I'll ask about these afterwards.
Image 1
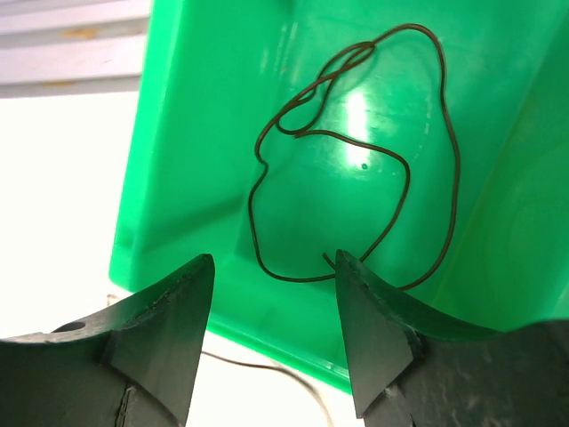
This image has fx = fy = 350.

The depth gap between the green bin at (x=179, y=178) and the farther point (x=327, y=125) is 27 millimetres.
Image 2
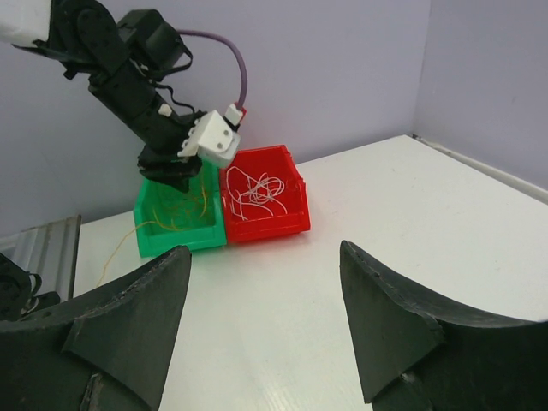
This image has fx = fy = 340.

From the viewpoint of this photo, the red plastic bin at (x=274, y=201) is 561 millimetres away.
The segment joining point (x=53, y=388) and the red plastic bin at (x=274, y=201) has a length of 503 millimetres.
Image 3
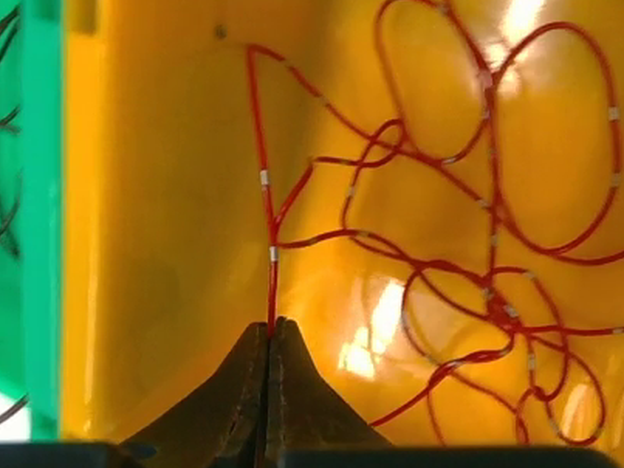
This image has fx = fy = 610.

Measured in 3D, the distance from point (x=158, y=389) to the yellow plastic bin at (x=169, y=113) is 66 millimetres.
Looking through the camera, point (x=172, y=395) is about 151 millimetres away.
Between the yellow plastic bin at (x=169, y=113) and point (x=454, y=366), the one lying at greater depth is point (x=454, y=366).
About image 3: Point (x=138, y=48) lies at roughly 104 millimetres from the camera.
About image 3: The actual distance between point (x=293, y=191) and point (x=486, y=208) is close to 54 millimetres.
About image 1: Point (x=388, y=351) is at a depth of 74 millimetres.
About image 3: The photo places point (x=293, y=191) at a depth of 176 millimetres.
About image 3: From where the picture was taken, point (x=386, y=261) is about 173 millimetres away.
